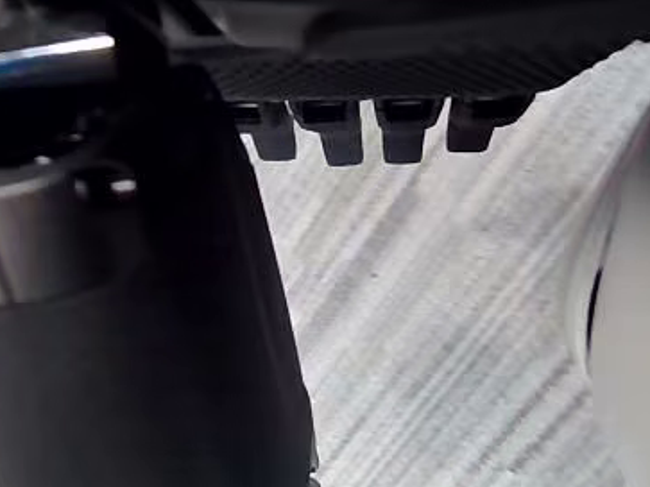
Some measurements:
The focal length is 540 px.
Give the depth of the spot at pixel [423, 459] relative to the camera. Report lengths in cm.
60.9 cm.
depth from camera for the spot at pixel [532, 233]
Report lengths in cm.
57.5 cm.
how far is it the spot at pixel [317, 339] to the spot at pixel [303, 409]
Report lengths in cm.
63.6 cm.
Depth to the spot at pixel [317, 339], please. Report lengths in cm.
70.9 cm.
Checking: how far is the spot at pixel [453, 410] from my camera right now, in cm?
59.7 cm.
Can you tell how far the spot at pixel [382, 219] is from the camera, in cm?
67.8 cm.
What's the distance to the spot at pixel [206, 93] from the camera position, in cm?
6.4 cm.
